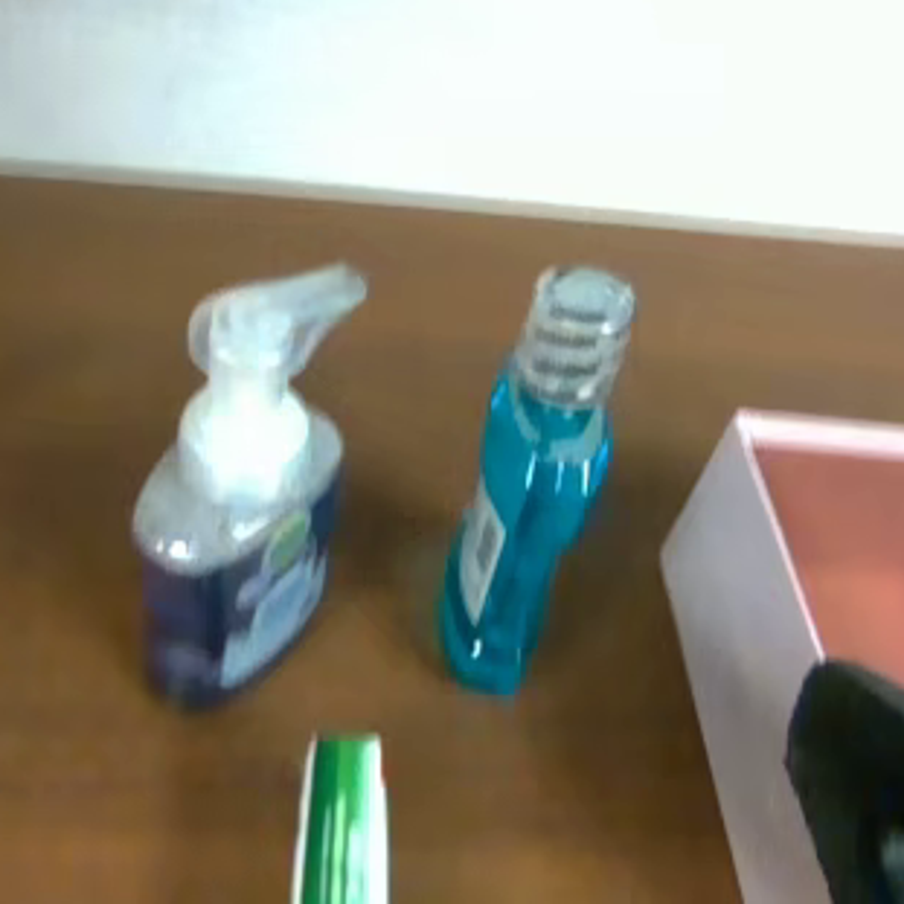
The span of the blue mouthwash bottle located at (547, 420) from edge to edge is 36 millimeters.
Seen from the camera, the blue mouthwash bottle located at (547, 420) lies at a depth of 291 millimeters.
